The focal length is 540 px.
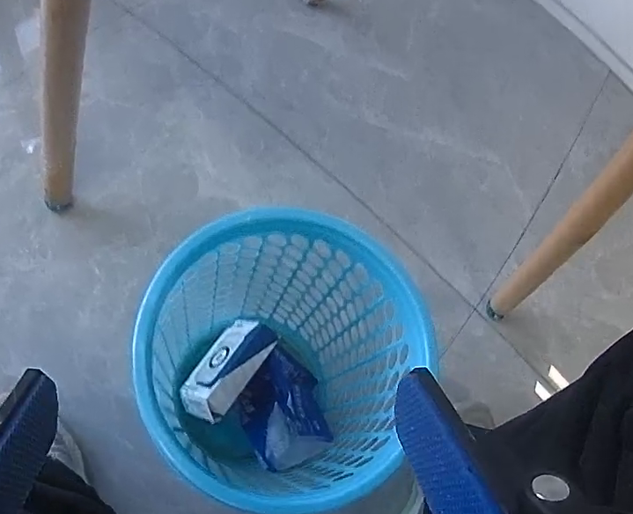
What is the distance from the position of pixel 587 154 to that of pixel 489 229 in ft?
1.147

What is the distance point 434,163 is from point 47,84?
60.0 centimetres

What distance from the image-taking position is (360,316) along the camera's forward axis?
55.0 cm

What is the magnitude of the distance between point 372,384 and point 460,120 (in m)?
0.562

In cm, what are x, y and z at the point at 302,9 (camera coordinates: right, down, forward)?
(-1.4, -45.7, 93.0)

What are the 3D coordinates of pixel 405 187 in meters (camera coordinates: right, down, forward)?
(0.138, -0.105, 0.823)

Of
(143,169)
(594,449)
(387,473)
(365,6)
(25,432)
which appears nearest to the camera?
(25,432)

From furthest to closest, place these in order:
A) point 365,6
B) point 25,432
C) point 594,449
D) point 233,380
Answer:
point 365,6 → point 233,380 → point 594,449 → point 25,432

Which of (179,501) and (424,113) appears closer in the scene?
(179,501)

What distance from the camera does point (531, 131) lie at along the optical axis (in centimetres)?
95.9

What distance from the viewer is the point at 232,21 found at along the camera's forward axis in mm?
875

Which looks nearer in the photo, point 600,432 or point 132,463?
point 600,432

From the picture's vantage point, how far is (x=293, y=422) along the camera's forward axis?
55.4 cm

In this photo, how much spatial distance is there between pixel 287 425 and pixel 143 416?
18.4 cm

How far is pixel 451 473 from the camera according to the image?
3.63 inches

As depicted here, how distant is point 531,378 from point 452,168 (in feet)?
1.166

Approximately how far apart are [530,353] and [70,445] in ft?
2.119

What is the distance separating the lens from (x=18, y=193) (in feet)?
2.164

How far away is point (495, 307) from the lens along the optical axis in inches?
30.05

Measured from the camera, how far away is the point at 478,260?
808 millimetres

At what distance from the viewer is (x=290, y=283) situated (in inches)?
22.57

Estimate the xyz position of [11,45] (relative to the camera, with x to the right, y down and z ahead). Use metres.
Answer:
(-0.499, -0.359, 0.751)

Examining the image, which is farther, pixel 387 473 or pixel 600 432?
pixel 387 473
